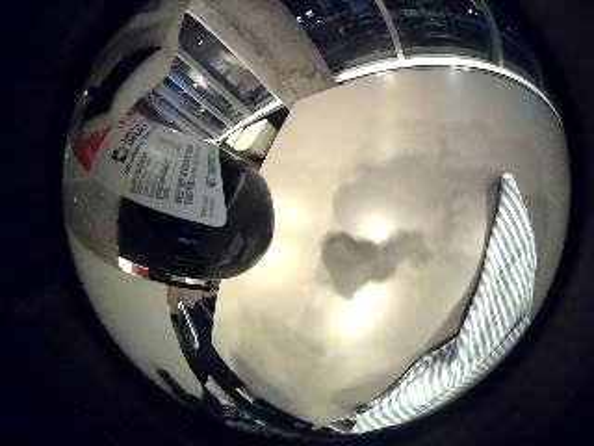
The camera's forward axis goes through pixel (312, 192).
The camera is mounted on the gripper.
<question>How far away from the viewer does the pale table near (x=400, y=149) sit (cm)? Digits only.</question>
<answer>21.2</answer>
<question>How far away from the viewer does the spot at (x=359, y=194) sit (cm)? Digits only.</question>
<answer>21.8</answer>
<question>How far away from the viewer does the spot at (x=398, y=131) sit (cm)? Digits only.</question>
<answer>22.8</answer>
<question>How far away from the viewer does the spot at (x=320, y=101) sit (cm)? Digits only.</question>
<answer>42.4</answer>
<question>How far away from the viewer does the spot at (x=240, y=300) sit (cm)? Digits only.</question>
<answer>23.3</answer>
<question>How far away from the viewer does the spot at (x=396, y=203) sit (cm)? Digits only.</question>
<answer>18.1</answer>
